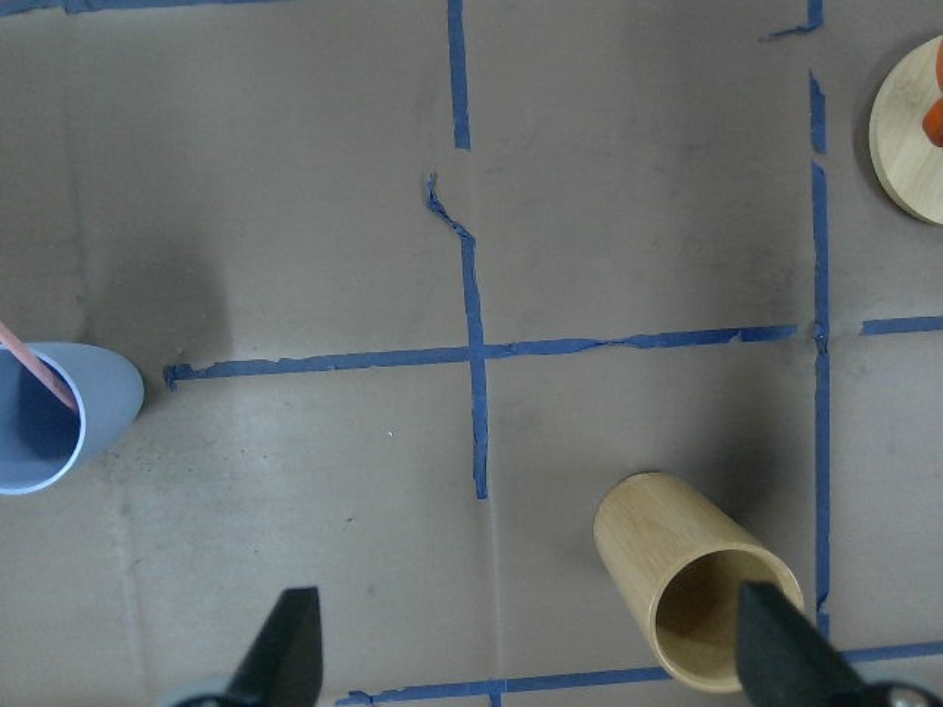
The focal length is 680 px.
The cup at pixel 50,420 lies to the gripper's left.
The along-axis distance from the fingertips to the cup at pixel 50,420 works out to 10.5 inches.
